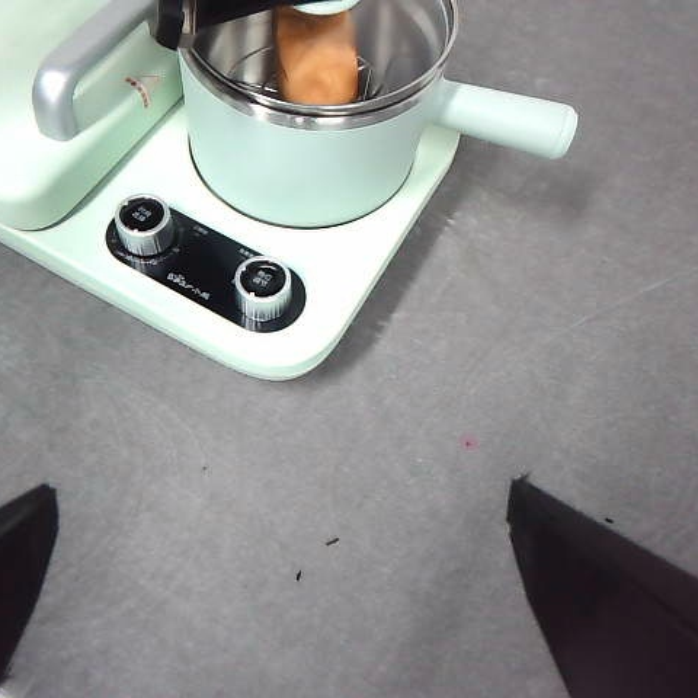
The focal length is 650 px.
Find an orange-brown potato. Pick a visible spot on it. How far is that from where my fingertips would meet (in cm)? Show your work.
Where the fingertips would meet: pixel (287, 504), depth: about 12.3 cm
Orange-brown potato: pixel (317, 50), depth: about 37.6 cm
Forward = object depth - fingertip depth = 37.6 - 12.3 = 25.3 cm
Right of the fingertips: about 1.9 cm
Down from the fingertips: about -19.9 cm
Straight-line distance = sqrt(forward^2 + right^2 + down^2) = sqrt(25.3^2 + 1.9^2 + (-19.9)^2) = 32.2 cm
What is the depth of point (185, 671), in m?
0.346
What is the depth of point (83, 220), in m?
0.411
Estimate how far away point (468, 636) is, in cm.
35.9
